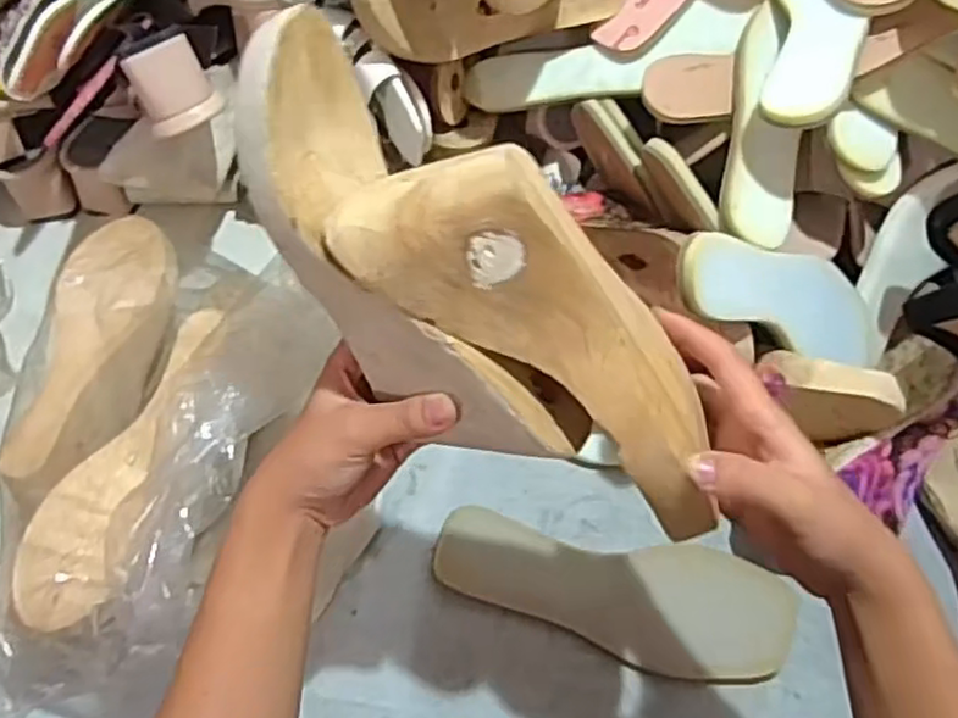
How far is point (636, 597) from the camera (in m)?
0.566
